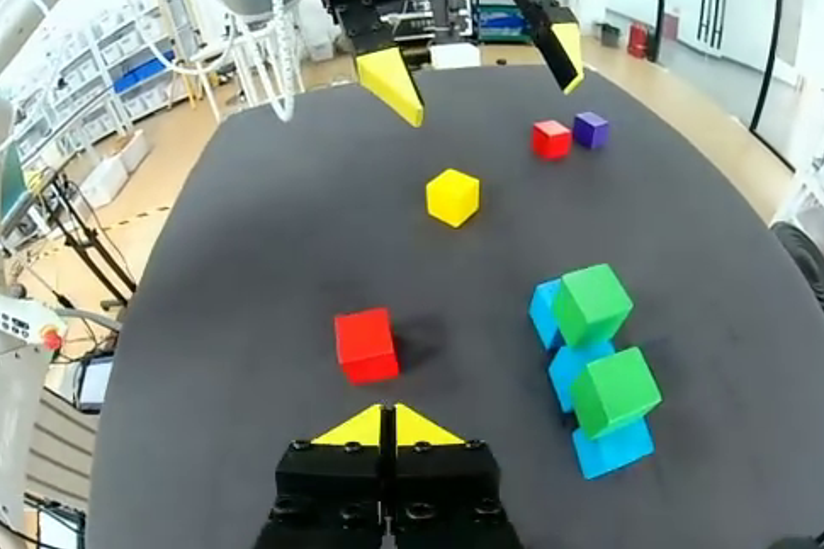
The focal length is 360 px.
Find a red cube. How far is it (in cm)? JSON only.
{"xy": [366, 344], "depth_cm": 19.0}
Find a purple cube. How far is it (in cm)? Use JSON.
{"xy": [590, 130], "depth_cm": 32.8}
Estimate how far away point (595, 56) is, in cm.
286.6
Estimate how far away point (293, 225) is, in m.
0.308
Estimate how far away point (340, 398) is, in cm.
20.2
